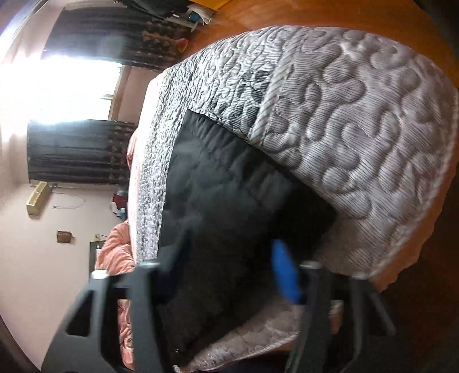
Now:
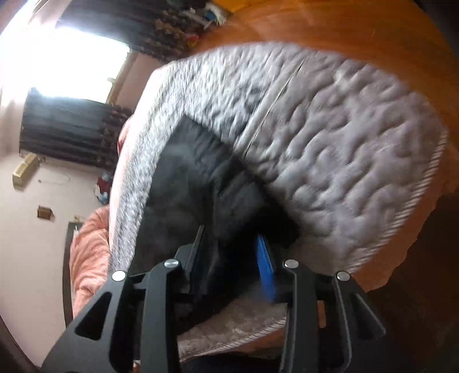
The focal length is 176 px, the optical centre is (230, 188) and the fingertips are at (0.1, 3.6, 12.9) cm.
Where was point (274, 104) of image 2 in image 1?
[283, 87]
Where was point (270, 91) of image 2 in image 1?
[277, 75]
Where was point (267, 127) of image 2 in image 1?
[281, 111]
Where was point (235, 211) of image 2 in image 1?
[262, 202]
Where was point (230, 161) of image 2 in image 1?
[247, 152]
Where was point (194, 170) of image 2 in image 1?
[209, 166]
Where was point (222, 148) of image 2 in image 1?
[236, 139]
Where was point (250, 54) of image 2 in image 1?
[245, 43]
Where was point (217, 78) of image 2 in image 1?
[216, 73]
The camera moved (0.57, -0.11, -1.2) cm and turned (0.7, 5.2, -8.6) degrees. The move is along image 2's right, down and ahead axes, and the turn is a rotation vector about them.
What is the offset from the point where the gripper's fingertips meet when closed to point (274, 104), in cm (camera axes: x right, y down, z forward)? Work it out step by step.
Match in image 1: (283, 87)
Lens distortion: too large to triangulate
Estimated depth: about 14.2 cm
Right of the camera: about 3.9 cm
Down from the camera: about -7.6 cm
Offset = (right, down, depth) - fingertips = (3.9, -7.6, 14.2) - (0.1, 3.6, 12.9) = (3.8, -11.2, 1.3) cm
Would closing now pinch that exact spot? no
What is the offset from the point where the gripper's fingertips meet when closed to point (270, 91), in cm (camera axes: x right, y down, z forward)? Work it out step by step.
Match in image 1: (277, 75)
Lens distortion: too large to triangulate
Estimated depth: about 14.5 cm
Right of the camera: about 3.8 cm
Down from the camera: about -9.2 cm
Offset = (right, down, depth) - fingertips = (3.8, -9.2, 14.5) - (0.1, 3.6, 12.9) = (3.7, -12.8, 1.6) cm
Would closing now pinch that exact spot? no
